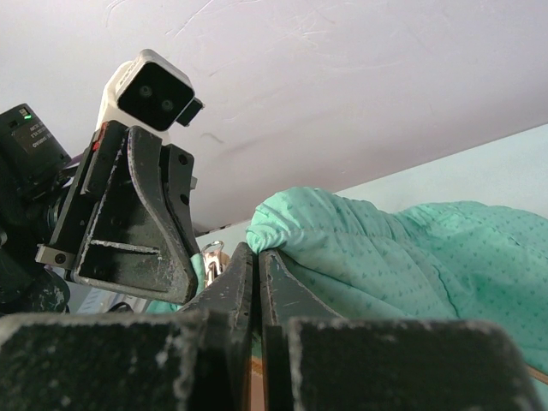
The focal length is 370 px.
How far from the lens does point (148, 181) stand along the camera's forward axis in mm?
211

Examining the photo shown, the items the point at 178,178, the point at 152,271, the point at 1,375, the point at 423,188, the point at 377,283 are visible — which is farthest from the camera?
the point at 423,188

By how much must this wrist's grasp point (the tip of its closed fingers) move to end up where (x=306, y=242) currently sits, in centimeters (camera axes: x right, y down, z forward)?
(1.9, -0.4, -1.2)

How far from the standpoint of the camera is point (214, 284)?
9.9cm

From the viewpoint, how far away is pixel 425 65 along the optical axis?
0.505m

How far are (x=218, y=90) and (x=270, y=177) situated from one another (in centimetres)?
16.0

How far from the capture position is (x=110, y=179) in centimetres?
21.2

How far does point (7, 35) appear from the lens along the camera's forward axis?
1.666 ft

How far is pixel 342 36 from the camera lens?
492 mm

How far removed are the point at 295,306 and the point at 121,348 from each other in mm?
56

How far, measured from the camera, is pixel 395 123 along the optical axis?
1.802ft

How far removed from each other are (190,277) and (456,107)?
0.499 metres

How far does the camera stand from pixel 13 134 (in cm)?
24.3

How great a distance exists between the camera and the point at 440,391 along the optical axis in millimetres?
30

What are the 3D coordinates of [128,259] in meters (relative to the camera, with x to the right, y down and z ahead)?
(-0.080, 0.030, 0.198)

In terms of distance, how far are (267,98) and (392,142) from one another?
0.199m

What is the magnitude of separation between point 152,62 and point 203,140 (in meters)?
0.337

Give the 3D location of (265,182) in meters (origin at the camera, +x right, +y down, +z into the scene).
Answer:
(-0.015, -0.037, 0.612)

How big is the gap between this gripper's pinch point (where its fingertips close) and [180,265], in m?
0.048

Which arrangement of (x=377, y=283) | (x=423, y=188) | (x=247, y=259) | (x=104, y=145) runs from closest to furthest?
(x=247, y=259) < (x=377, y=283) < (x=104, y=145) < (x=423, y=188)

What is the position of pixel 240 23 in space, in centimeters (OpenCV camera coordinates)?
(-4.6, -24.3, 49.0)

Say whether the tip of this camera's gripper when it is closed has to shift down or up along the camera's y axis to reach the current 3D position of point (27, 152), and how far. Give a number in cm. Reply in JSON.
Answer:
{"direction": "up", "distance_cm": 5.5}

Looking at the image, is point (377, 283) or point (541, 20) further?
point (541, 20)

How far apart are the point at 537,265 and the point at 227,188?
0.457 meters

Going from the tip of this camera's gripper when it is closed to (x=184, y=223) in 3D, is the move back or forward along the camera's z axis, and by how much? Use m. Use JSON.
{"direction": "forward", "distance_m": 0.062}

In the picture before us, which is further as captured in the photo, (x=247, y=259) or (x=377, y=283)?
(x=377, y=283)

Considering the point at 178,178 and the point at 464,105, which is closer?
the point at 178,178
